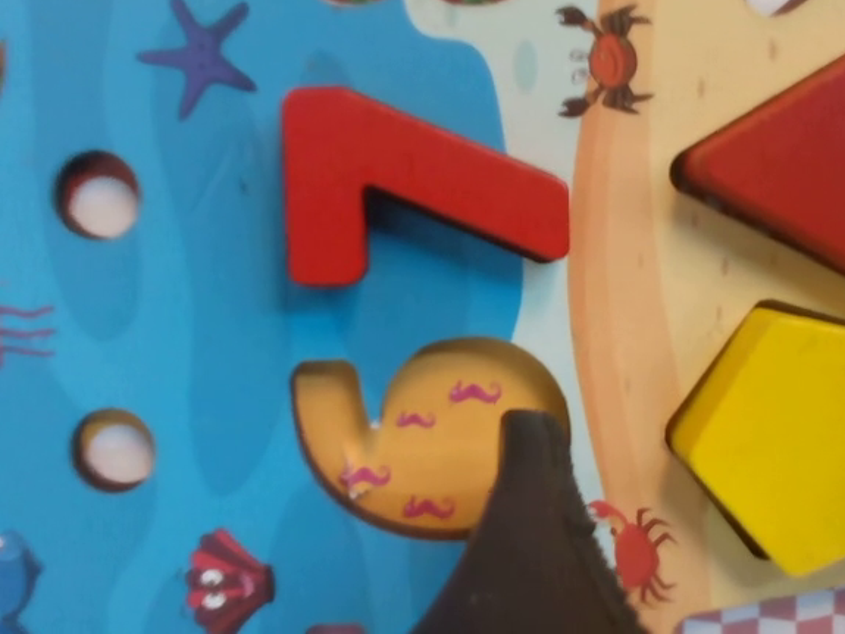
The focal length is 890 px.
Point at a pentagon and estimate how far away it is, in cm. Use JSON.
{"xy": [798, 436], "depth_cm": 12.2}
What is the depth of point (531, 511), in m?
0.085
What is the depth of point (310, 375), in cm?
13.2
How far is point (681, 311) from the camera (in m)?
0.127
